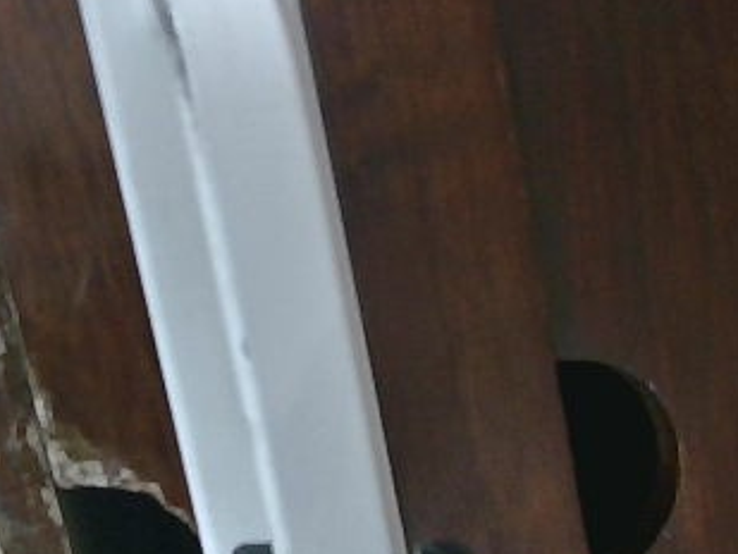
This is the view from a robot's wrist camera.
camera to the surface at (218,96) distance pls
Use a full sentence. The surface at (218,96) lies at roughly 0.136 metres from the camera.
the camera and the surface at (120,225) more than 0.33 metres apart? No.
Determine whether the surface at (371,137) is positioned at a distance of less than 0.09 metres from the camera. No.
